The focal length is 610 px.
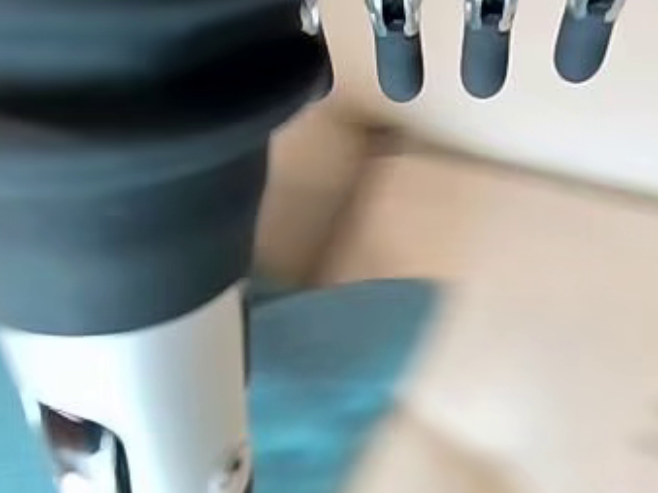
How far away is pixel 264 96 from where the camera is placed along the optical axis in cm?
6.1

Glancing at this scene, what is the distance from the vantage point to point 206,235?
0.223ft

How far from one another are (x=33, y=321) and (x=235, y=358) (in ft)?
0.085

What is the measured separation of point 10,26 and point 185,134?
0.62 inches

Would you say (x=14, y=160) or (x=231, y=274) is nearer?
(x=14, y=160)

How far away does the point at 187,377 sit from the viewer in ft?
0.259

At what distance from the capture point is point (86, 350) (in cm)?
7.2

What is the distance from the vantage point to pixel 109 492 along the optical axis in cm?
9.1

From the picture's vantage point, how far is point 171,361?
7.6cm

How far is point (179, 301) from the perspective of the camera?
0.070 meters

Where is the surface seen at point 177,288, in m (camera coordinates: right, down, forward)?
(-0.017, 0.005, 0.069)

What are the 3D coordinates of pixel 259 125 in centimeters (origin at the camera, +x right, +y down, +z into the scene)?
(-0.7, -1.2, 6.2)

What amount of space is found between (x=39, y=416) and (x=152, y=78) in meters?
0.050

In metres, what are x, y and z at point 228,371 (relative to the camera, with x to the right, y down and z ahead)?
(-0.013, 0.017, 0.085)

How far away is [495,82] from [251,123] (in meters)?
0.149

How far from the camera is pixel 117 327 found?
70mm

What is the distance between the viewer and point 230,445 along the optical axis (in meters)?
0.096

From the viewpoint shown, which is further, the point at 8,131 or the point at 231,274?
the point at 231,274
